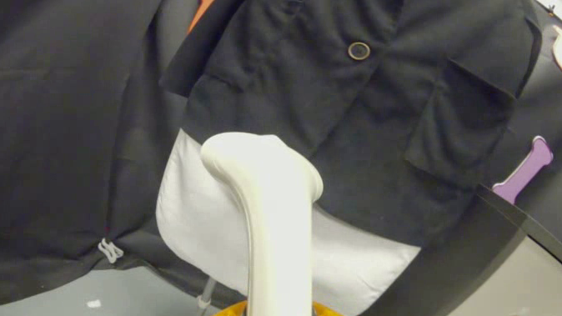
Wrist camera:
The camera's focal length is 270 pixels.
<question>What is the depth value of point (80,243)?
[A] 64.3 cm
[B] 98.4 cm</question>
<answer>B</answer>
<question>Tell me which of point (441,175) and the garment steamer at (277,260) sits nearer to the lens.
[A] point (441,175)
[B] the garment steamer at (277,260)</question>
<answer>B</answer>
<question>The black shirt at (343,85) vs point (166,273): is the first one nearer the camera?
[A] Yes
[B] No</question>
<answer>A</answer>
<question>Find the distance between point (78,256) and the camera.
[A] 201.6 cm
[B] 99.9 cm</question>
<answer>B</answer>
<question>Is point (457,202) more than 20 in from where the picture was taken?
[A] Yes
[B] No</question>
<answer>B</answer>
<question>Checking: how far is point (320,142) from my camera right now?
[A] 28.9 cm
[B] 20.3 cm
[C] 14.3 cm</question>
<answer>A</answer>
